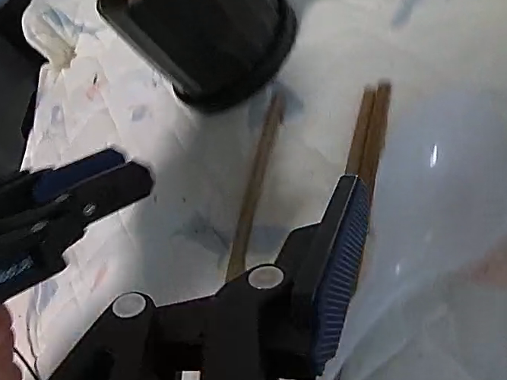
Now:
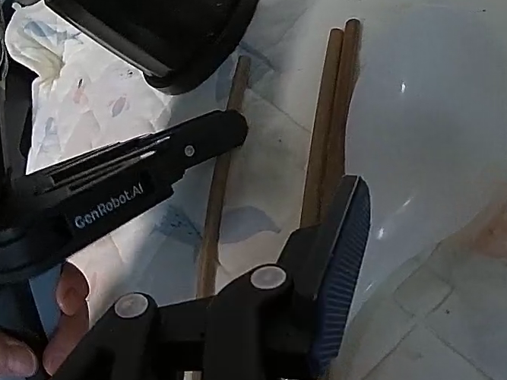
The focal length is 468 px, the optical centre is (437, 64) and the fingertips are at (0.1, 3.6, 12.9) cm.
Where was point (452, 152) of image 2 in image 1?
[460, 206]
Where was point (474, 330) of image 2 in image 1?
[464, 342]
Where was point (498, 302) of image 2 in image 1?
[486, 320]
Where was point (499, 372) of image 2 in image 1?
[480, 373]
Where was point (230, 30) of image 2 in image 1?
[267, 66]
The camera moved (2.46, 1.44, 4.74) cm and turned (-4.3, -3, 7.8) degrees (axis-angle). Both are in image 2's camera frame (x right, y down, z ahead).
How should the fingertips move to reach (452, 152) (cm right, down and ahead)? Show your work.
In image 1: (460, 206)
Lens distortion: small
With the camera's turn undone = (460, 206) rotated by (4.3, 3, -7.8) degrees = (500, 163)
Disparity in x = 500 - 452 = 48 px
Pixels from centre = 500 - 437 = 63 px
Depth = (focal length * move right - pixels from centre * move ahead) / disparity = (468 * 2.46 - 63 * 4.74) / 48 = (1151.28 - 298.62) / 48 = 852.66 / 48 = 17.8 cm
Right of the camera = (x - centre x) * depth / focal length = (452 - 437) * 17.8 / 468 = 0.6 cm
Down from the camera = (y - centre y) * depth / focal length = (152 - 64) * 17.8 / 468 = 3.3 cm
From the fingertips = (right, down, depth) - fingertips = (0.6, 3.3, 17.8) - (0.1, 3.6, 12.9) = (0.5, -0.3, 4.9) cm
Between the fingers? no
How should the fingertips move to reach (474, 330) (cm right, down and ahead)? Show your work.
In image 1: (464, 342)
Lens distortion: too large to triangulate
Depth ~ 13.4 cm
Right of the camera ~ 1.2 cm
Down from the camera ~ 8.7 cm
From the fingertips = (right, down, depth) - fingertips = (1.2, 8.7, 13.4) - (0.1, 3.6, 12.9) = (1.1, 5.1, 0.5) cm
Between the fingers? no
